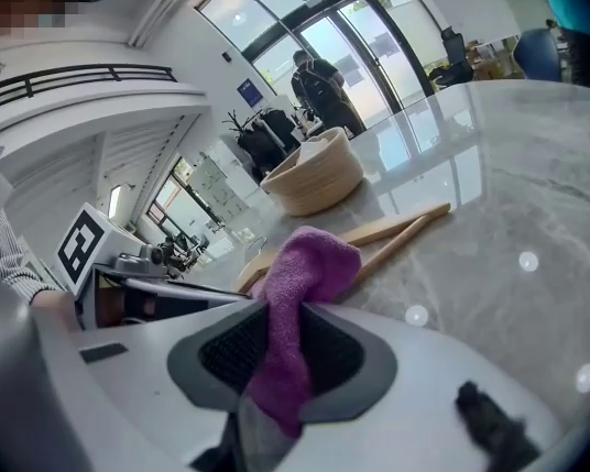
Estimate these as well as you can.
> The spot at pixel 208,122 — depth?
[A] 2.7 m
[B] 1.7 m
[A] 2.7 m
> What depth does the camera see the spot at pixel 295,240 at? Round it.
0.1 m
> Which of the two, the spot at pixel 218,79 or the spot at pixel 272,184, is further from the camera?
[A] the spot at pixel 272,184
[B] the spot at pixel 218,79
[B] the spot at pixel 218,79
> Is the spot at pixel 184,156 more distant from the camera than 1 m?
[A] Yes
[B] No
[A] Yes
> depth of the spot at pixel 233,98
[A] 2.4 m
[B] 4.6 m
[A] 2.4 m
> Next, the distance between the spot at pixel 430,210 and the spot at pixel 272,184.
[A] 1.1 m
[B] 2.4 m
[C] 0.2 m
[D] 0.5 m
[C] 0.2 m
